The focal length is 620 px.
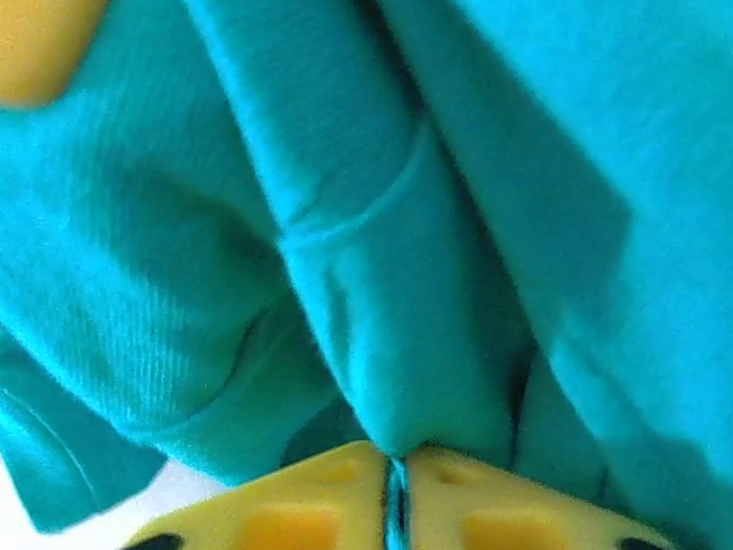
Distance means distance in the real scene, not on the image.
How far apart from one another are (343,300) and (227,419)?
0.036 metres

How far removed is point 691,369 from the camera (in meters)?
0.058

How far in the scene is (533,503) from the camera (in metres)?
0.071

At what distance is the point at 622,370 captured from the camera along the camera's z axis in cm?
6.4

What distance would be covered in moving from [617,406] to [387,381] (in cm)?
2.6

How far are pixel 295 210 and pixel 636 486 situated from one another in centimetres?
4.9

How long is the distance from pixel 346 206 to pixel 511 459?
52mm

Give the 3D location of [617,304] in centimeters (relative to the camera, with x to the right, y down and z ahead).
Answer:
(2.5, 0.3, 6.1)

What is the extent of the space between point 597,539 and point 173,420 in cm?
5.7

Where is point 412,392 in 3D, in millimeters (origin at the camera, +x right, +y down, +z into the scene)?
(6, 15, 77)

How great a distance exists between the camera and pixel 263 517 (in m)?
0.071

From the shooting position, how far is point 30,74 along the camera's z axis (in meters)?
0.044

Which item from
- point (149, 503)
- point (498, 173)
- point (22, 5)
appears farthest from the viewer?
point (149, 503)

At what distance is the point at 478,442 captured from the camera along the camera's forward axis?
8.7cm

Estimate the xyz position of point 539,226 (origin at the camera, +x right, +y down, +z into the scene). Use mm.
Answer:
(18, -5, 62)

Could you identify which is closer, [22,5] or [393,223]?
[22,5]

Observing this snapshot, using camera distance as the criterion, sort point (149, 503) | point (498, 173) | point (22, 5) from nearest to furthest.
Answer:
1. point (22, 5)
2. point (498, 173)
3. point (149, 503)

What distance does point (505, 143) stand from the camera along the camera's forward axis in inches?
2.33

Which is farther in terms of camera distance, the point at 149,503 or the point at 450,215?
the point at 149,503

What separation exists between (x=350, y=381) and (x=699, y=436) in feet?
0.127

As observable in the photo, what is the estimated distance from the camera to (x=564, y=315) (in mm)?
66

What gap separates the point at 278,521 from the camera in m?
0.072

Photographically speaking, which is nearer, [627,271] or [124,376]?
[627,271]
